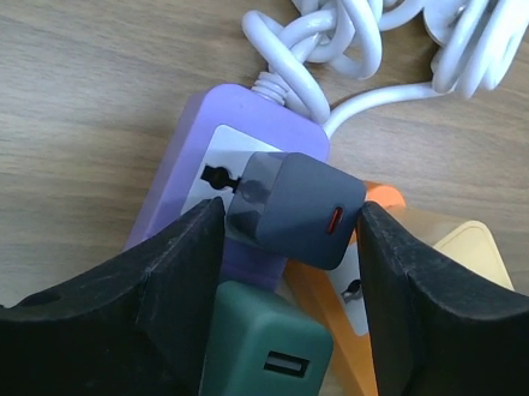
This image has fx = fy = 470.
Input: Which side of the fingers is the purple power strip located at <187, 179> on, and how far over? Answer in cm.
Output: left by 3.1 cm
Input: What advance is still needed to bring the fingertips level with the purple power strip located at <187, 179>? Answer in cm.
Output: approximately 0.5 cm
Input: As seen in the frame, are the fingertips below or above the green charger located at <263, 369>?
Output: above
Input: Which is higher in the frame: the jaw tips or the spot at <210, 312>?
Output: the jaw tips
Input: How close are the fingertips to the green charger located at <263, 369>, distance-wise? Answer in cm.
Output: approximately 5.2 cm
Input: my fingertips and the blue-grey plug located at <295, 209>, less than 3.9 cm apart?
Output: yes
